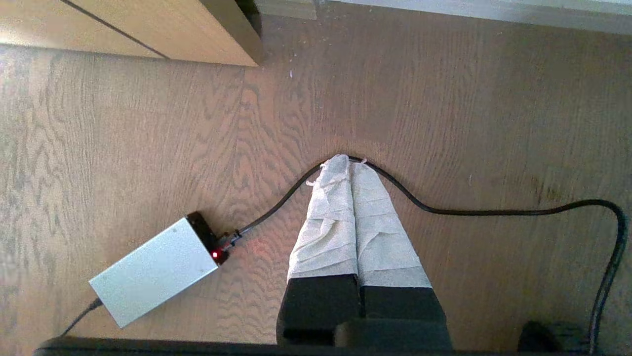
The estimated depth of the small silver-grey box near x=152, y=271 from the camera is 21 in.
The spot at pixel x=171, y=268 sits 21 in from the camera.
distance from the spot at pixel x=522, y=267 to the small silver-grey box near x=152, y=271 is roughly 25 in
From where the picture was taken, the spot at pixel x=199, y=21 is about 14 in away.
Measured from the camera, the spot at pixel x=205, y=108 is 22 in away.
The distance between the lens and the spot at pixel x=522, y=267 is 22 in.
The spot at pixel x=205, y=108 lies at a distance from the spot at pixel x=586, y=160 of about 26 in.
A string stretched from the spot at pixel x=591, y=70 to the spot at pixel x=171, y=268 would measure 30 in.
